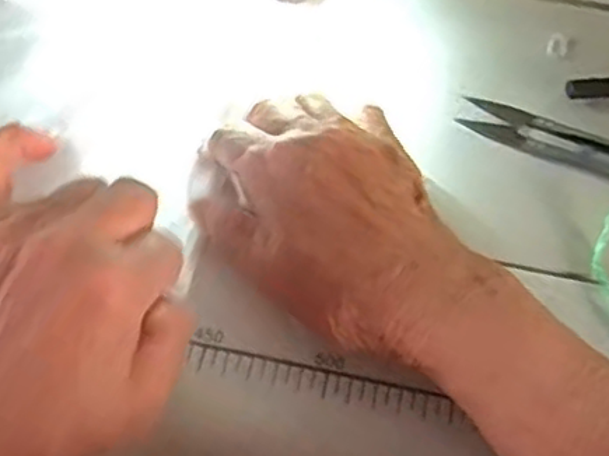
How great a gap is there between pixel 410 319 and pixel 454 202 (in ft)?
0.351

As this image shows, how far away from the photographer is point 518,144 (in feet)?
1.290

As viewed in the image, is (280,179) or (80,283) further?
(280,179)

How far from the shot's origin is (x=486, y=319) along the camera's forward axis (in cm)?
28.2

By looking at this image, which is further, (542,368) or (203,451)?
(203,451)

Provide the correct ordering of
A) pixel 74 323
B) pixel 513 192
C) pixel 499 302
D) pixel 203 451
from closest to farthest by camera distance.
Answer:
1. pixel 74 323
2. pixel 499 302
3. pixel 203 451
4. pixel 513 192

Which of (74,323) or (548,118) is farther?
(548,118)

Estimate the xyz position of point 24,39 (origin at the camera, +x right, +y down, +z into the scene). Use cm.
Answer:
(-12.1, -8.2, 35.9)

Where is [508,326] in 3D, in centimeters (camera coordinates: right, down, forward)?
(7.0, 3.4, 28.2)

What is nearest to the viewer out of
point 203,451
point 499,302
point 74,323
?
point 74,323

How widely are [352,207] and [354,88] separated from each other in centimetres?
11.8

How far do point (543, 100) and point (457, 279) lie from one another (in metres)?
0.156

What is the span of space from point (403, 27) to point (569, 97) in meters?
0.092

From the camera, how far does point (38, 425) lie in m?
0.264

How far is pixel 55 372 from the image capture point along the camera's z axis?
0.857ft

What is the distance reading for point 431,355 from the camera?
0.285m

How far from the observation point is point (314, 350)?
0.332 meters

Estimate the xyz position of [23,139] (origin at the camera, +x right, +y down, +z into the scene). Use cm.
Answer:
(-10.5, -3.3, 30.9)

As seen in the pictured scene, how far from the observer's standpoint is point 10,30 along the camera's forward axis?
35.8 cm

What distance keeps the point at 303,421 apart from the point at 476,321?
8.6cm

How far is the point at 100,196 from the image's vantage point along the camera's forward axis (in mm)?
293

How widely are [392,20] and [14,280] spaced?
25.1cm

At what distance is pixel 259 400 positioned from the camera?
32.5 cm
